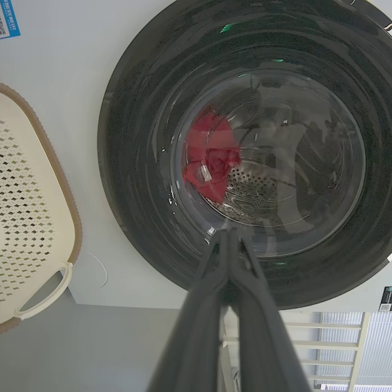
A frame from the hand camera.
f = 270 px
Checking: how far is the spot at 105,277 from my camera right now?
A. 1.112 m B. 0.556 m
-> B.
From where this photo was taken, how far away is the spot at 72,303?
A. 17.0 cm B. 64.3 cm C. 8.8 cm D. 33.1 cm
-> B.
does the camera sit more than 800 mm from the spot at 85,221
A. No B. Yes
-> A.
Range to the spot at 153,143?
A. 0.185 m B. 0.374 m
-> B.
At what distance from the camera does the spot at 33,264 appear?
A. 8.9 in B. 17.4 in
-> B.
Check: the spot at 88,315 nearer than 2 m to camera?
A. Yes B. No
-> A.
